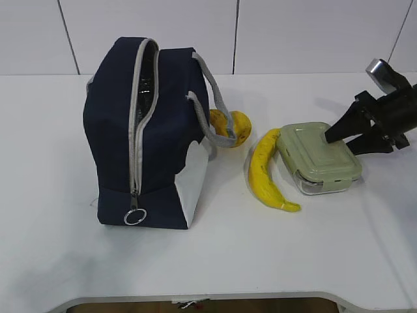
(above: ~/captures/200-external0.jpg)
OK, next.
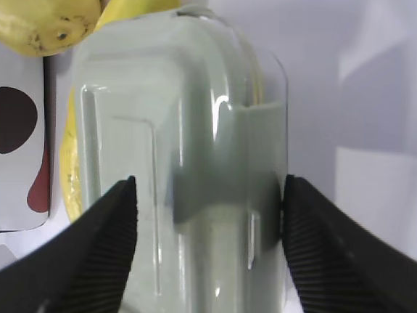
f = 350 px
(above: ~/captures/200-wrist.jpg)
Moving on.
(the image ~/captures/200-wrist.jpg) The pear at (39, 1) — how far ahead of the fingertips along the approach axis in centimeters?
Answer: approx. 11.8 centimetres
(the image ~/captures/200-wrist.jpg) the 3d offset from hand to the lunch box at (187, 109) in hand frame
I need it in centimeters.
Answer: left by 0.6 centimetres, up by 3.5 centimetres and back by 0.5 centimetres
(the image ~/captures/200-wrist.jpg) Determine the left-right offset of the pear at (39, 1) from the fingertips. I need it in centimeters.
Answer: left by 9.3 centimetres
